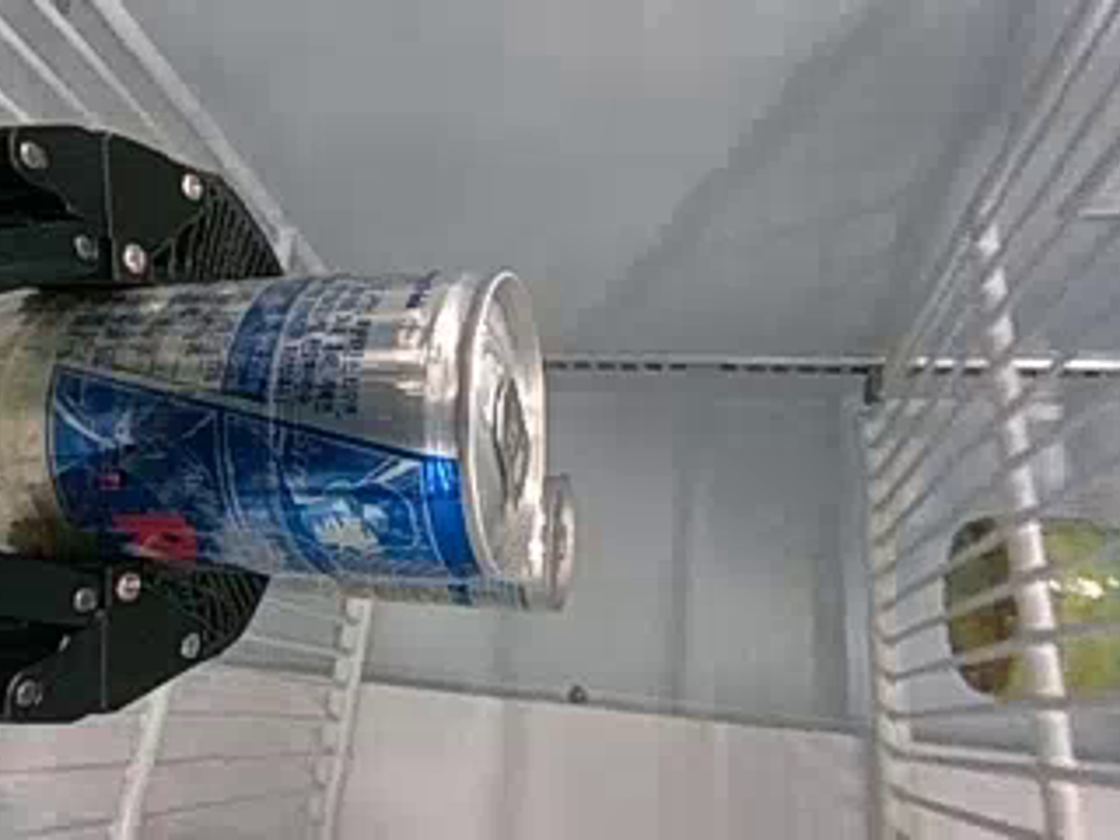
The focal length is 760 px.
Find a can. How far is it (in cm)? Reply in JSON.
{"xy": [278, 428], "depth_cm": 11.7}
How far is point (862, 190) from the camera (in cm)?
28.6
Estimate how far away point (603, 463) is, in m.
0.460
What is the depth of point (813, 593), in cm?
41.5
